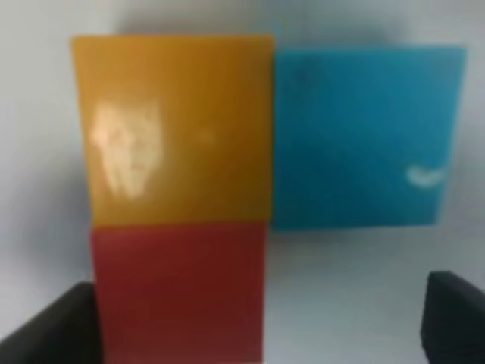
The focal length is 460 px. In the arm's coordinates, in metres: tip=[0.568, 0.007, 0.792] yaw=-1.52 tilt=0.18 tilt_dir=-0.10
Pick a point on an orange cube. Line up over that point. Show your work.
Orange cube: pixel (178, 128)
Spot straight below the gripper: (253, 297)
Offset right in the picture ~ -0.018 m
Offset up in the picture ~ 0.045 m
Picture right, in the arm's axes = (cos(yaw), sin(yaw)) = (cos(-1.52), sin(-1.52)) = (0.051, -0.999)
Picture up, in the arm's axes = (-sin(yaw), cos(yaw)) = (0.999, 0.051)
Move = offset right * picture right + offset up * picture up = -0.018 * (0.051, -0.999) + 0.045 * (0.999, 0.051) = (0.044, 0.020) m
Goal = tip + move = (0.568, 0.007) + (0.044, 0.020) = (0.612, 0.027) m
Length of the move = sqrt(0.044**2 + 0.020**2) = 0.048 m
Lined up to begin with (within 0.02 m)? 0.048 >= 0.02, so no
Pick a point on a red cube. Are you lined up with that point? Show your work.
Red cube: pixel (178, 293)
Spot straight below the gripper: (253, 297)
Offset right in the picture ~ -0.019 m
Offset up in the picture ~ 0.006 m
Picture right, in the arm's axes = (cos(yaw), sin(yaw)) = (cos(-1.52), sin(-1.52)) = (0.051, -0.999)
Picture up, in the arm's axes = (-sin(yaw), cos(yaw)) = (0.999, 0.051)
Move = offset right * picture right + offset up * picture up = -0.019 * (0.051, -0.999) + 0.006 * (0.999, 0.051) = (0.005, 0.019) m
Goal = tip + move = (0.568, 0.007) + (0.005, 0.019) = (0.573, 0.026) m
Length of the move = sqrt(0.005**2 + 0.019**2) = 0.01965 m
Lined up (within 0.02 m)? 0.01965 < 0.02, so yes
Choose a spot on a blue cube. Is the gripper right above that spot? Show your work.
Blue cube: pixel (364, 136)
Spot straight below the gripper: (253, 297)
Offset right in the picture ~ 0.023 m
Offset up in the picture ~ 0.043 m
Picture right, in the arm's axes = (cos(yaw), sin(yaw)) = (cos(-1.52), sin(-1.52)) = (0.051, -0.999)
Picture up, in the arm's axes = (-sin(yaw), cos(yaw)) = (0.999, 0.051)
Move = offset right * picture right + offset up * picture up = 0.023 * (0.051, -0.999) + 0.043 * (0.999, 0.051) = (0.044, -0.021) m
Goal = tip + move = (0.568, 0.007) + (0.044, -0.021) = (0.612, -0.014) m
Length of the move = sqrt(0.044**2 + (-0.021)**2) = 0.049 m
Lined up (within 0.02 m)? 0.049 >= 0.02, so no
